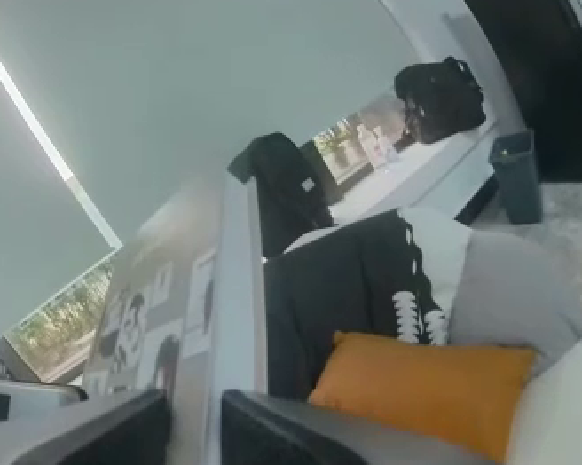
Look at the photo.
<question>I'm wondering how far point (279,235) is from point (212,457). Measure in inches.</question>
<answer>33.2 in.</answer>
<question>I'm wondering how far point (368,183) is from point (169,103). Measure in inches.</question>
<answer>34.5 in.</answer>
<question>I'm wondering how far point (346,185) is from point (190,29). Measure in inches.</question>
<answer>36.9 in.</answer>
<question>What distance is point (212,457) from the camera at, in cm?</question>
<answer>8.5 cm.</answer>
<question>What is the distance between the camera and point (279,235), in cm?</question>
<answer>92.3 cm.</answer>
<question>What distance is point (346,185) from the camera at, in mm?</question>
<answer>1313 mm.</answer>
